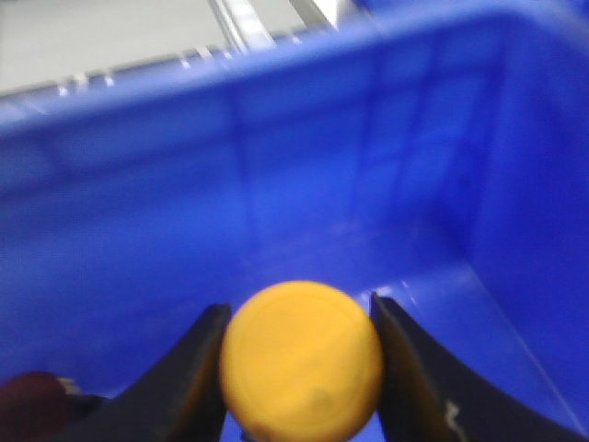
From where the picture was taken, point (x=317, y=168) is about 243 millimeters away.
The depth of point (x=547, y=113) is 203 millimeters.
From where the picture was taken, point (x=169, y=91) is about 178 millimeters away.
